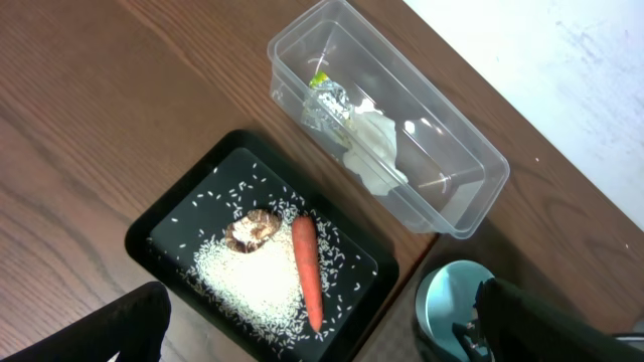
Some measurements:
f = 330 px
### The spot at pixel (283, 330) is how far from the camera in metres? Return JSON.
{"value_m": 0.384}

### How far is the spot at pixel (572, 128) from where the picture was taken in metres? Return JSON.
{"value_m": 0.536}

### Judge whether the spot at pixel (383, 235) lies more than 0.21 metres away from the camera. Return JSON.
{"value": true}

